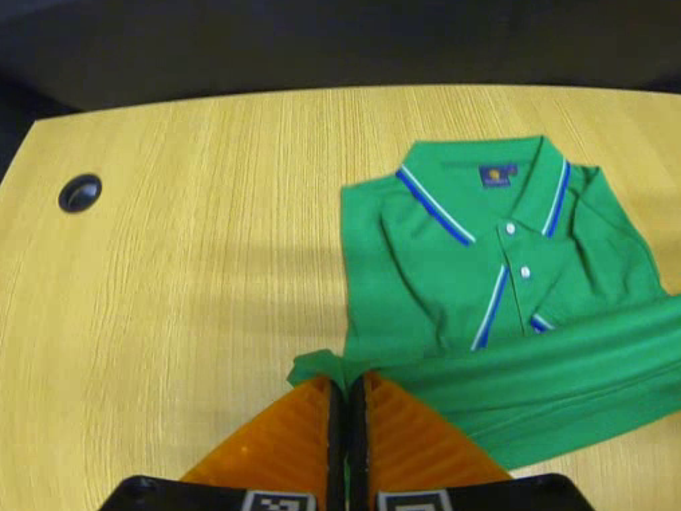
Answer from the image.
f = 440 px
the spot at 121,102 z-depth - 43 cm
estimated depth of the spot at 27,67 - 34 cm
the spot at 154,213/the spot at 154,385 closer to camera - the spot at 154,385
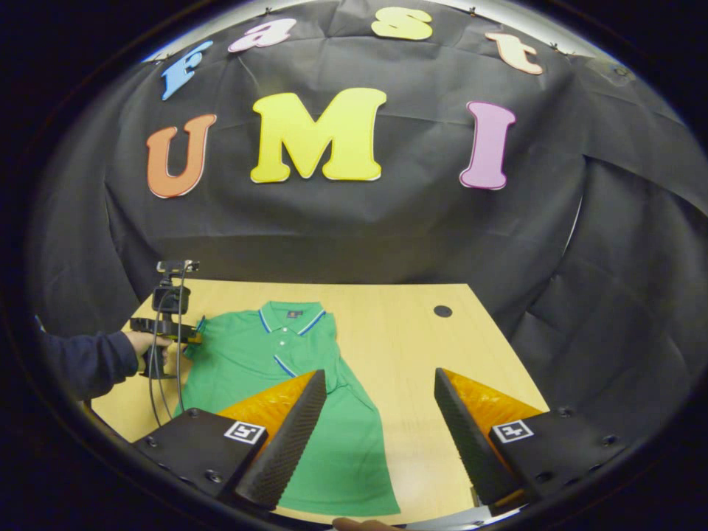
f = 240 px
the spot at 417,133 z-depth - 52 cm
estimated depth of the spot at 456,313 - 61 cm
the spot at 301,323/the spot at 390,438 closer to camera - the spot at 390,438
